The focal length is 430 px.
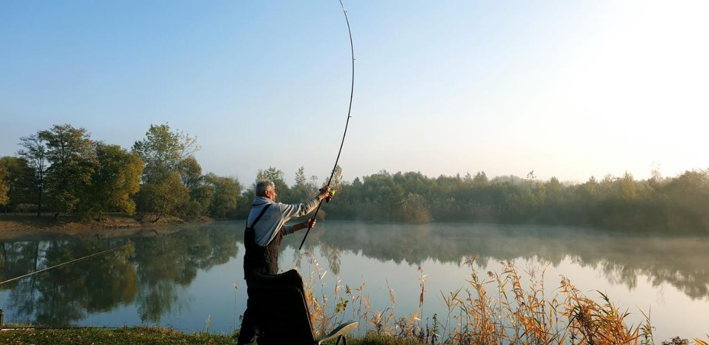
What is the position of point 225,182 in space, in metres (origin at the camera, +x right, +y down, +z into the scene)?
(-11.61, 0.92, 38.56)

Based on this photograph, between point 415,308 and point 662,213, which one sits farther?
point 662,213

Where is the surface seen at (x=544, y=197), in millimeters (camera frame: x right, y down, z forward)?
(15099, 1956, 33938)

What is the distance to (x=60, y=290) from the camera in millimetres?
9828

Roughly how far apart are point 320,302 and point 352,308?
0.89 metres

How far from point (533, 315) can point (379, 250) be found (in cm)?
1340

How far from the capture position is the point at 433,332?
17.0 ft

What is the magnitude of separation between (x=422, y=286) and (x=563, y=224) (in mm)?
31105

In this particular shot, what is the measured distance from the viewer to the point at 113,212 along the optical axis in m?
31.9

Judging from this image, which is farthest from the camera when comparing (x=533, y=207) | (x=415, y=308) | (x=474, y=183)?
(x=474, y=183)

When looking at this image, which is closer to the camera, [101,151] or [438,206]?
[101,151]

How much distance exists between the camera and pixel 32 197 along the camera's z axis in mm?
28219

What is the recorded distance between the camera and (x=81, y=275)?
1188 cm

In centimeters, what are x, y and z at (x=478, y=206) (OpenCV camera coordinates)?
(1050, 288, 3612)

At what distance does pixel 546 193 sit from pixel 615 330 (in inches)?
1365

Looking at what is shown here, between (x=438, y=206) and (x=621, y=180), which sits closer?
(x=621, y=180)

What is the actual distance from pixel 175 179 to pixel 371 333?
3056 centimetres

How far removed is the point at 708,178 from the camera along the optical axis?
80.1 ft

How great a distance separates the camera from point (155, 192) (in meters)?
31.2

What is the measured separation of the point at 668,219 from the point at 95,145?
3597 centimetres

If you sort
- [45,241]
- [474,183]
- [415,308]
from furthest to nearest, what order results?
1. [474,183]
2. [45,241]
3. [415,308]

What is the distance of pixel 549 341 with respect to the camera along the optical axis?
4.00 m

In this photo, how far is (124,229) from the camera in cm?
2830
